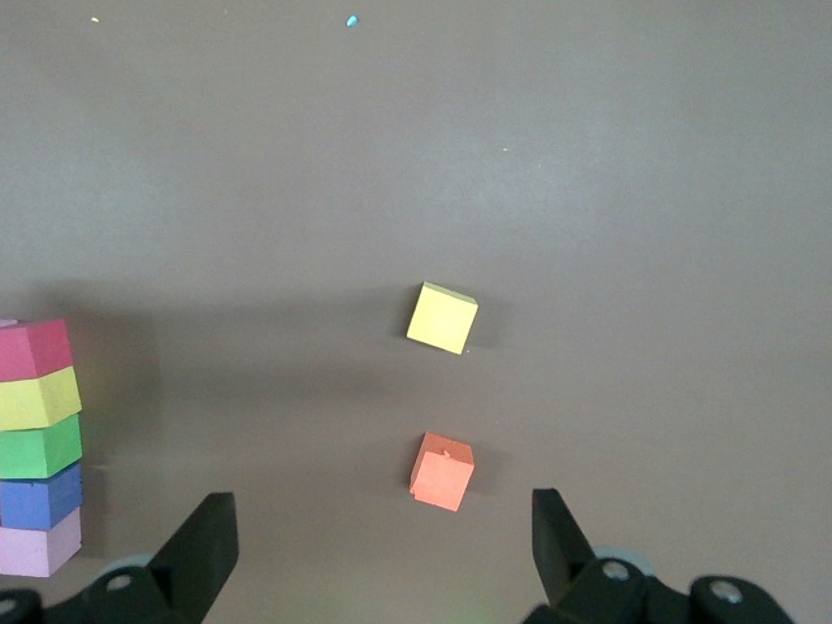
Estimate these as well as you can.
For the fingers to point right at the stray yellow cube located at column 443, row 317, the wrist-cam view says move up.
Measured at the fingertips, my distance to the orange cube located at column 443, row 468 is forty-three centimetres.
Along the tool axis, the stray yellow cube located at column 443, row 317 sits beyond the tool tip by thirty-nine centimetres.
For the fingers to line up with the stray yellow cube located at column 443, row 317, the hand should shift four centimetres right.
